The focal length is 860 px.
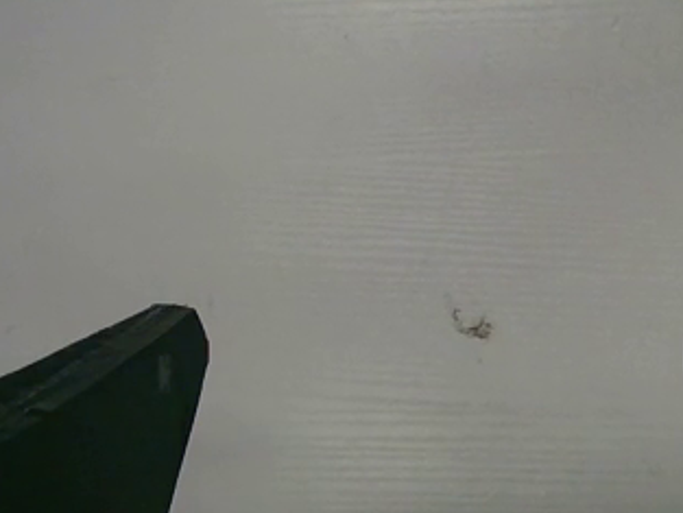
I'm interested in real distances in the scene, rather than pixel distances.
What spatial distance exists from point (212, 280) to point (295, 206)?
1.77 inches

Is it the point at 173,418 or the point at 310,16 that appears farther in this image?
the point at 310,16

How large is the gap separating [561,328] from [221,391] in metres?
0.137

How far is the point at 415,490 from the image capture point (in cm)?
33.7

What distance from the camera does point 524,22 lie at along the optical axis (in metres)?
0.307

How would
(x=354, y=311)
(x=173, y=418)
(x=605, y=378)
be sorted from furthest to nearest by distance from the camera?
(x=354, y=311), (x=605, y=378), (x=173, y=418)

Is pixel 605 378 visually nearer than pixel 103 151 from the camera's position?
Yes

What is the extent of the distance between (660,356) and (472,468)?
84mm

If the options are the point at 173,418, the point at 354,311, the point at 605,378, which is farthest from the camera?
the point at 354,311

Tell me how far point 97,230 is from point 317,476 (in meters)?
0.132

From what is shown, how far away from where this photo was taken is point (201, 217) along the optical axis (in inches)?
13.62

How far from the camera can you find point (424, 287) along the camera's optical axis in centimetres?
32.7

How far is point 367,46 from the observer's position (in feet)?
1.058

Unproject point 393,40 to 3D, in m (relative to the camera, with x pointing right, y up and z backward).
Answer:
(0.020, 0.081, -0.320)

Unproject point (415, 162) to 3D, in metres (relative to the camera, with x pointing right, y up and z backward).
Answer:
(0.029, 0.036, -0.323)

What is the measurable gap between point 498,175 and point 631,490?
0.429 feet

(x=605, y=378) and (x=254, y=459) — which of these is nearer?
(x=605, y=378)

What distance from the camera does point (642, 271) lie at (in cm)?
30.6

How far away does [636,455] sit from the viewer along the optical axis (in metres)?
0.314

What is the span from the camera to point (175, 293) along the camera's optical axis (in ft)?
1.156

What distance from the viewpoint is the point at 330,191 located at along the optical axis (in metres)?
0.332

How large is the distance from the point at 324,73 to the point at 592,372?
15.3 cm

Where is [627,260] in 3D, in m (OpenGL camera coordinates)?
(0.106, -0.002, -0.307)
